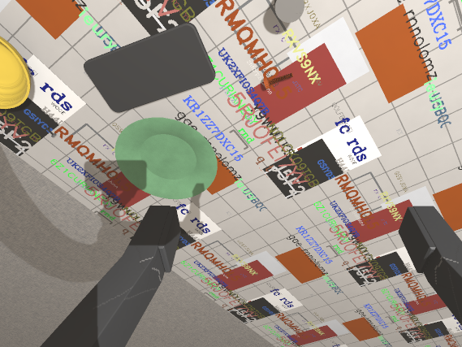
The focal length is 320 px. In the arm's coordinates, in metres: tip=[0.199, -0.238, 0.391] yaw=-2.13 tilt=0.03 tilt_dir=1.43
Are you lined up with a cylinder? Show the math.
Cylinder: at (289, 4)
Spot straight below the gripper: (273, 2)
Gap right in the picture ≈ 0.016 m
Gap up in the picture ≈ 0.004 m
Picture right, in the arm's axes = (cos(yaw), sin(yaw)) = (cos(-2.13), sin(-2.13)) = (-0.531, -0.848)
Picture up, in the arm's axes = (-sin(yaw), cos(yaw)) = (0.848, -0.531)
Move = gap right * picture right + gap up * picture up = 0.016 * (-0.531, -0.848) + 0.004 * (0.848, -0.531) = (-0.005, -0.016) m
Goal = tip + move = (0.199, -0.238) + (-0.005, -0.016) = (0.194, -0.254) m
Distance to move = sqrt((-0.005)^2 + (-0.016)^2) = 0.017 m
Lined up (within 0.02 m)? 0.017 < 0.02, so yes
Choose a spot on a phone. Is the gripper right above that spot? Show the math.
Phone: at (152, 68)
Spot straight below the gripper: (273, 2)
Gap right in the picture ≈ -0.149 m
Gap up in the picture ≈ -0.075 m
Picture right, in the arm's axes = (cos(yaw), sin(yaw)) = (cos(-2.13), sin(-2.13)) = (-0.531, -0.848)
Picture up, in the arm's axes = (-sin(yaw), cos(yaw)) = (0.848, -0.531)
Move = gap right * picture right + gap up * picture up = -0.149 * (-0.531, -0.848) + (-0.075) * (0.848, -0.531) = (0.016, 0.166) m
Goal = tip + move = (0.199, -0.238) + (0.016, 0.166) = (0.215, -0.072) m
Distance to move = sqrt(0.016^2 + 0.166^2) = 0.167 m
Lined up (within 0.02 m)? 0.167 >= 0.02, so no
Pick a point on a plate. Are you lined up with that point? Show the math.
Plate: at (166, 158)
Spot straight below the gripper: (273, 2)
Gap right in the picture ≈ -0.156 m
Gap up in the picture ≈ -0.217 m
Picture right, in the arm's axes = (cos(yaw), sin(yaw)) = (cos(-2.13), sin(-2.13)) = (-0.531, -0.848)
Picture up, in the arm's axes = (-sin(yaw), cos(yaw)) = (0.848, -0.531)
Move = gap right * picture right + gap up * picture up = -0.156 * (-0.531, -0.848) + (-0.217) * (0.848, -0.531) = (-0.101, 0.248) m
Goal = tip + move = (0.199, -0.238) + (-0.101, 0.248) = (0.098, 0.010) m
Distance to move = sqrt((-0.101)^2 + 0.248^2) = 0.268 m
Lined up (within 0.02 m)? 0.268 >= 0.02, so no
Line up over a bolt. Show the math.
Bolt: at (275, 80)
Spot straight below the gripper: (273, 2)
Gap right in the picture ≈ 0.006 m
Gap up in the picture ≈ -0.087 m
Picture right, in the arm's axes = (cos(yaw), sin(yaw)) = (cos(-2.13), sin(-2.13)) = (-0.531, -0.848)
Picture up, in the arm's axes = (-sin(yaw), cos(yaw)) = (0.848, -0.531)
Move = gap right * picture right + gap up * picture up = 0.006 * (-0.531, -0.848) + (-0.087) * (0.848, -0.531) = (-0.077, 0.041) m
Goal = tip + move = (0.199, -0.238) + (-0.077, 0.041) = (0.122, -0.197) m
Distance to move = sqrt((-0.077)^2 + 0.041^2) = 0.087 m
Lined up already (within 0.02 m)? 0.087 >= 0.02, so no
